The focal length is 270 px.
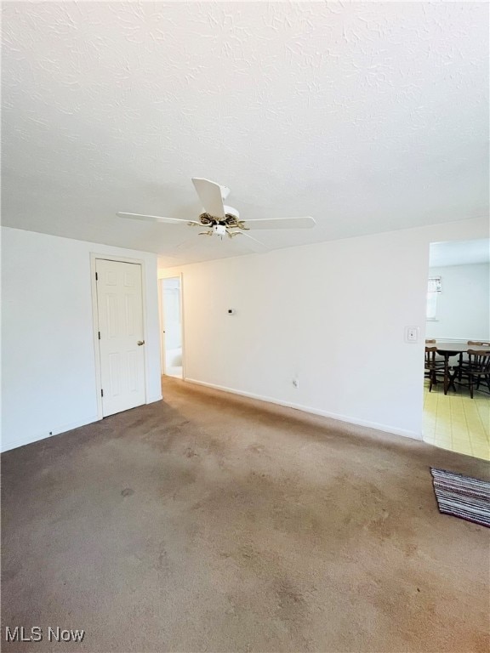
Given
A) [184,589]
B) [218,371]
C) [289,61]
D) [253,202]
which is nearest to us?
[289,61]

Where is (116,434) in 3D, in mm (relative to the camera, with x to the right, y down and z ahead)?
(-1519, 1287, 3219)

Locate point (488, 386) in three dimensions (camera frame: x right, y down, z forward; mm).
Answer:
(4289, 1055, 4773)

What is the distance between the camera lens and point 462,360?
17.5 feet

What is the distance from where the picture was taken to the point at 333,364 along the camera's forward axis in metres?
3.59

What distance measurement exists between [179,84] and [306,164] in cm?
85

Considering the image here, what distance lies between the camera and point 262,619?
4.30 ft

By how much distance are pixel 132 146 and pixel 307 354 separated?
3090mm

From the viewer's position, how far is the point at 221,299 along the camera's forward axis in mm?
4711

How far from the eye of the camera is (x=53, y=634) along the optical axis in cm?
125

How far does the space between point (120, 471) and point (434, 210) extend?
372 centimetres

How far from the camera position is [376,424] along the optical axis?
330cm

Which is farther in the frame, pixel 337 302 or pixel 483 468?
pixel 337 302

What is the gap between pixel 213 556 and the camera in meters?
1.64

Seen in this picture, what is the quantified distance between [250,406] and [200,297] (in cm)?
220

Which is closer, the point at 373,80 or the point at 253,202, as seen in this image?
the point at 373,80

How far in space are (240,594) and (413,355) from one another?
8.92 feet

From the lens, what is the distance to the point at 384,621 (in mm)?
1292

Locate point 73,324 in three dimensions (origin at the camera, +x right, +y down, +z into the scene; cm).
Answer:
(-213, -3, 337)

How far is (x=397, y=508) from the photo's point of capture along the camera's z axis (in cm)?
201

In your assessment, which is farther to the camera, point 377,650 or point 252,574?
point 252,574

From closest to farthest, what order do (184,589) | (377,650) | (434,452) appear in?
(377,650)
(184,589)
(434,452)

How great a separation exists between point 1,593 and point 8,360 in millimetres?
2144
